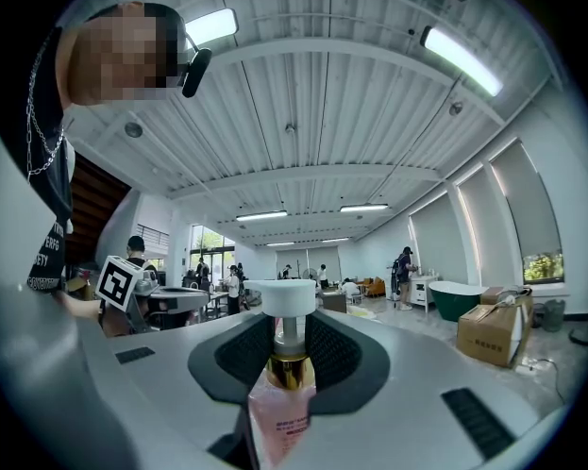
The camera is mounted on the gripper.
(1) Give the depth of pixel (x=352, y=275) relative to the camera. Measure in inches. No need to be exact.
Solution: About 211 in
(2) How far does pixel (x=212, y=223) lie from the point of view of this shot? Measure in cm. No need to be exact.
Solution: About 375 cm
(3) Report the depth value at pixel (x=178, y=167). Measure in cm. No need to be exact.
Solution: About 176 cm
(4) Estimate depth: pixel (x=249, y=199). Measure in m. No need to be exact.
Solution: About 3.00 m
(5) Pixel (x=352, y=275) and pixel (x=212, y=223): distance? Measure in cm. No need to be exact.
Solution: About 531 cm
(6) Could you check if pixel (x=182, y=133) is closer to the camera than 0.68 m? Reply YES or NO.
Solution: NO
